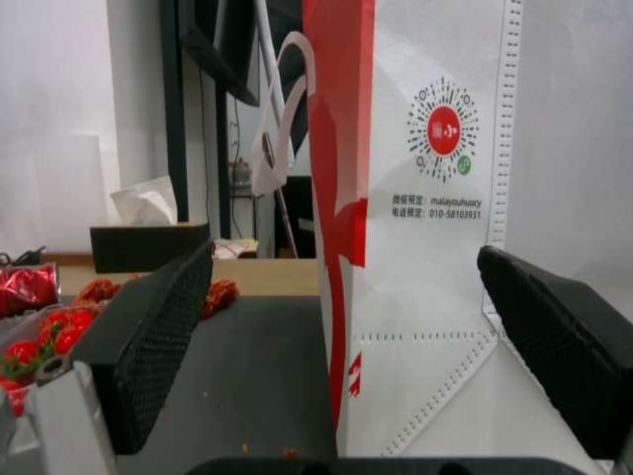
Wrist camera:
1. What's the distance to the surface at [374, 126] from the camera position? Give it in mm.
176 millimetres
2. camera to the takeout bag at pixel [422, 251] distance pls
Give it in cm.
18.4 centimetres
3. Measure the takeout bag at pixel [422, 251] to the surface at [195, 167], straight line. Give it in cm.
100.0 centimetres
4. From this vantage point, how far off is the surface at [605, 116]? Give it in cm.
16.6 centimetres
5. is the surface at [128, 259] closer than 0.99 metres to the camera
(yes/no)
Yes
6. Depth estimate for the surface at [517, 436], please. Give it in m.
0.195 metres
